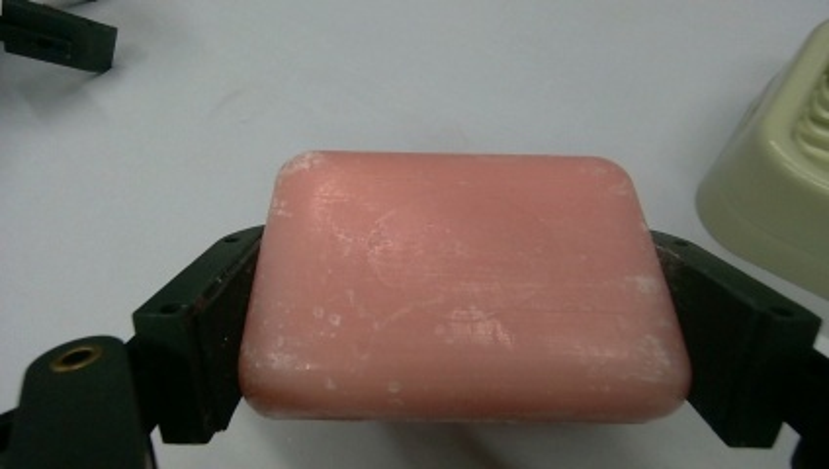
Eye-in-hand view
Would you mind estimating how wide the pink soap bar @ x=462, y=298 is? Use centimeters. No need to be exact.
My estimate is 5cm.
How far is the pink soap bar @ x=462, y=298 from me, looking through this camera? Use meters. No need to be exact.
I'd estimate 0.07m.
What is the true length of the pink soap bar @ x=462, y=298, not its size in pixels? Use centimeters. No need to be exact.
7cm, roughly.
